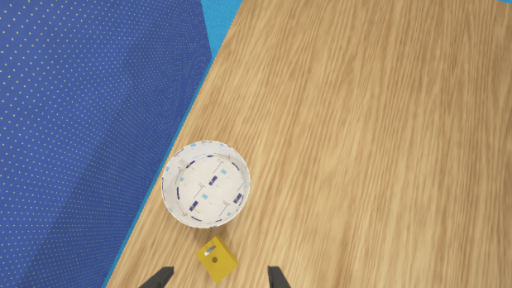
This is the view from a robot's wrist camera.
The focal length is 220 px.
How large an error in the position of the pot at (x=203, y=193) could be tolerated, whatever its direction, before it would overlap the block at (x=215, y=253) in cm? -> 1.7 centimetres.
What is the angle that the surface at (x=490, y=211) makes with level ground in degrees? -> 0°.
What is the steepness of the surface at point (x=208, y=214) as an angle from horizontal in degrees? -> 0°.
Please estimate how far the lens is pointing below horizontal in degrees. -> 69°.
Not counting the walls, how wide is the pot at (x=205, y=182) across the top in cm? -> 17.0 centimetres.
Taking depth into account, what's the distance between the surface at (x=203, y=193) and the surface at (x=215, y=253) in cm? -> 13.7 centimetres.
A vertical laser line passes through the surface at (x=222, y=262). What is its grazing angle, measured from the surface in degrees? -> 90°.
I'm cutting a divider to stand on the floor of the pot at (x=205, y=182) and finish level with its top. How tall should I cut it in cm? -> 7.2 centimetres.
